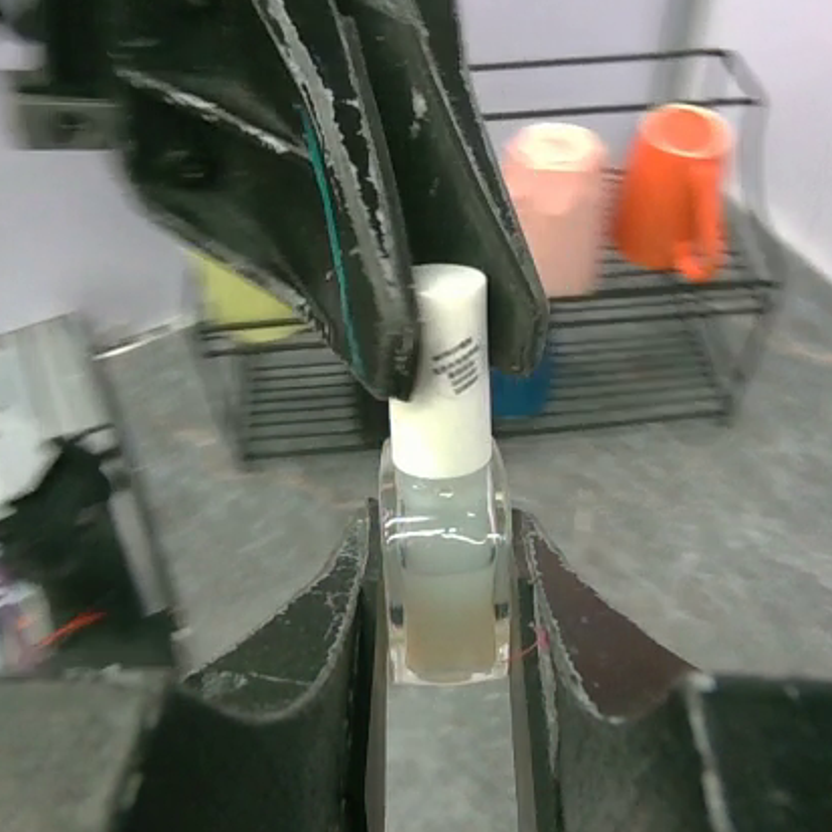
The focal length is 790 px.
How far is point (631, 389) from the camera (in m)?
0.726
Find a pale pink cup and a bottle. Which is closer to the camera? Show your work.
Pale pink cup: at (557, 162), depth ≈ 52.3 cm
Bottle: at (444, 500), depth ≈ 12.2 cm
Compare the depths: 12.2 < 52.3
Closer: bottle
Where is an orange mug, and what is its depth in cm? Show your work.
Location: (667, 226)
Edges: (667, 269), (678, 104)
Size in pixels = √((678 − 667)² + (269 − 104)²) = 165 px
Actual size ≈ 12.0 cm
Depth = focal length × actual size / size in pixels = 790 × 12.0 / 165 = 57.5 cm
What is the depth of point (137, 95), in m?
0.138
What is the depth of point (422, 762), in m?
0.524
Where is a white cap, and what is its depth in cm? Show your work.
Location: (440, 430)
Edges: (440, 264), (440, 478)
Size in pixels = 478 − 264 = 214 px
Actual size ≈ 3.3 cm
Depth = focal length × actual size / size in pixels = 790 × 3.3 / 214 = 12.2 cm
